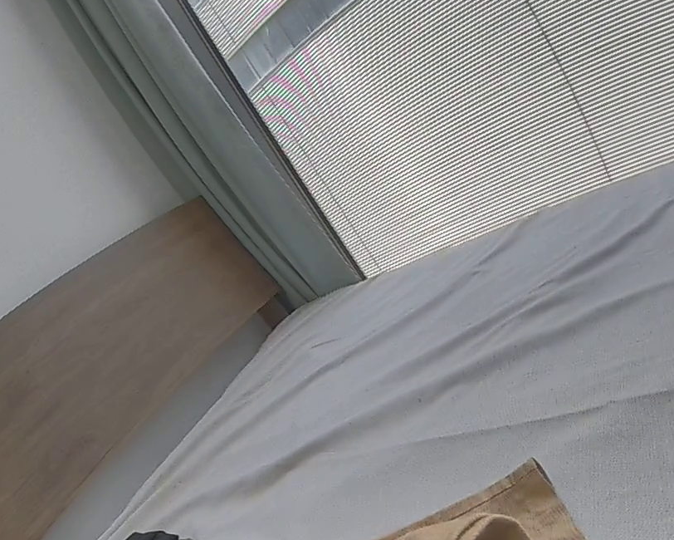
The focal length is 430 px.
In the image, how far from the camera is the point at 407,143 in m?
1.14

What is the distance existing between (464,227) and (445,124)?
277 millimetres

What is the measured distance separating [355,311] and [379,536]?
69.6 centimetres

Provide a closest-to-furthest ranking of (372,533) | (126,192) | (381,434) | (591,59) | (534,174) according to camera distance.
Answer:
(372,533), (381,434), (591,59), (534,174), (126,192)

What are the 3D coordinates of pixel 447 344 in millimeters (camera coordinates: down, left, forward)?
(101, -152, 578)

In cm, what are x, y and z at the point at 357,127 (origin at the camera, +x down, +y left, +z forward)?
(-38.7, -4.6, 118.4)

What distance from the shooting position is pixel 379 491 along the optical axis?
38.7cm

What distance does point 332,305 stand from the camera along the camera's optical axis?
1193 mm

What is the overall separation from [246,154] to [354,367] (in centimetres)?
76.7

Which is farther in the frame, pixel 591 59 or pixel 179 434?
pixel 179 434

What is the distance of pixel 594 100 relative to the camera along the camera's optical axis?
0.87 metres

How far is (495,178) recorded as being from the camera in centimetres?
105.7

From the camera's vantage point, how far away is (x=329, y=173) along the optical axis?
1.28m

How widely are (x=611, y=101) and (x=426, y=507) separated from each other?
3.168 ft

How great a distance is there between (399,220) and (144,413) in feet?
2.74

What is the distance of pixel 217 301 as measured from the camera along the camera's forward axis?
1.27m

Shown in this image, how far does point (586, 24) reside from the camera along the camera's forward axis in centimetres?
81.3

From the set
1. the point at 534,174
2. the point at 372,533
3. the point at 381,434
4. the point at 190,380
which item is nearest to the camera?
the point at 372,533

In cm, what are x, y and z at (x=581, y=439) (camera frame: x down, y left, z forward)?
(13.0, -18.8, 28.1)

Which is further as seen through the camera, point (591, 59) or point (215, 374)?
point (215, 374)

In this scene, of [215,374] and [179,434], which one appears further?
[215,374]

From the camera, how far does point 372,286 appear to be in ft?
3.74

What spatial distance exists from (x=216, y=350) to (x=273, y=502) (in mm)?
760
